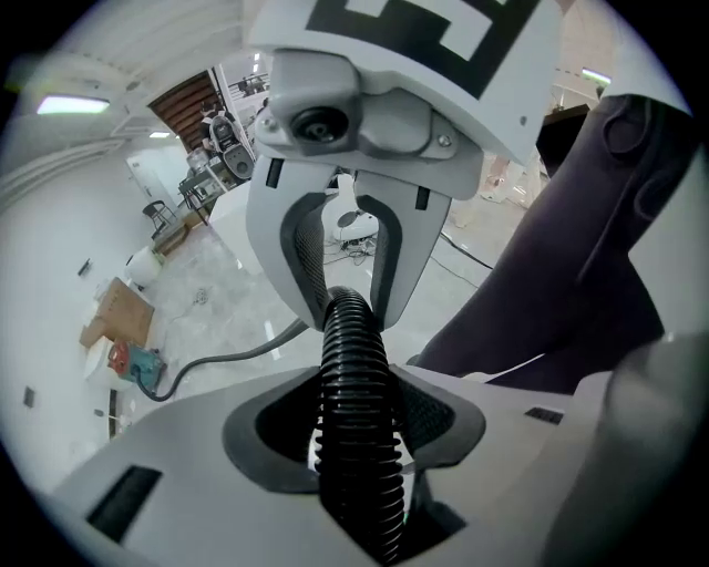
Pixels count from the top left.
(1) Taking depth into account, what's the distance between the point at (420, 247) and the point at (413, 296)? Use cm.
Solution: Roughly 103.5 cm.
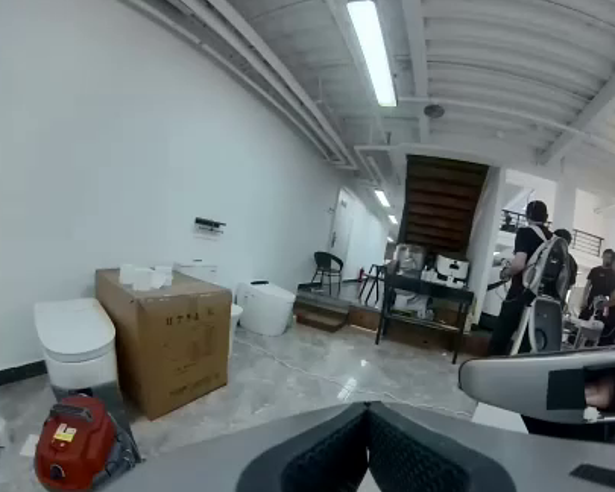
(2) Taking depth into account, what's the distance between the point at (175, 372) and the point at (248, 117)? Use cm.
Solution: Roughly 240.4 cm.
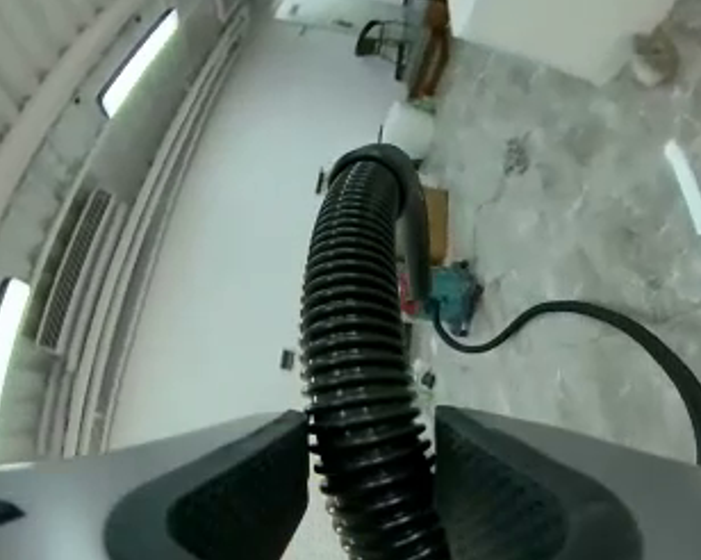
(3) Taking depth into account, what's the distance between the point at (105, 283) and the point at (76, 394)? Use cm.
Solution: Roughly 90.0 cm.
